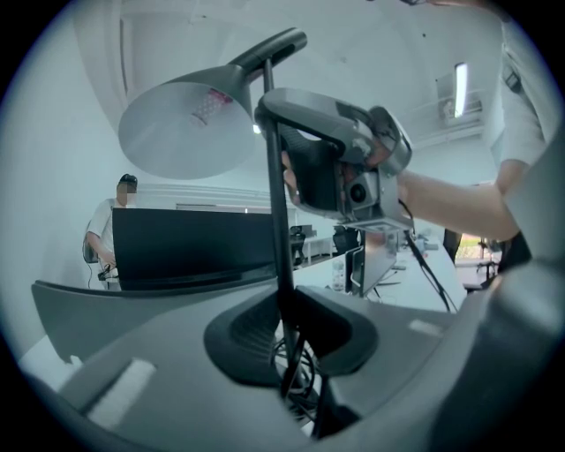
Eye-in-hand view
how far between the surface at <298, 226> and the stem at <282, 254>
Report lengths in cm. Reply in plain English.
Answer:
A straight line from the surface at <298, 226> to the stem at <282, 254> would be 285.7cm long.
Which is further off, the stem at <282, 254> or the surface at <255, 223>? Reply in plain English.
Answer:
In terms of distance to the camera, between the stem at <282, 254> and the surface at <255, 223> the larger belongs to the surface at <255, 223>.
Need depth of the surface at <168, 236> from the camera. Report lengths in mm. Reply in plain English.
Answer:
The surface at <168, 236> has a depth from the camera of 343mm.
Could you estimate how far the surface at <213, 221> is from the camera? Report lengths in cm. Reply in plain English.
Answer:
Along the camera's viewing axis, the surface at <213, 221> is 43.6cm out.
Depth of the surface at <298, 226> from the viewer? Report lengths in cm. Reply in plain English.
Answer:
The surface at <298, 226> lies at roughly 293.5cm from the camera.
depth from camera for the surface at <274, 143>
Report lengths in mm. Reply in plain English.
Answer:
The distance from the camera to the surface at <274, 143> is 100mm.
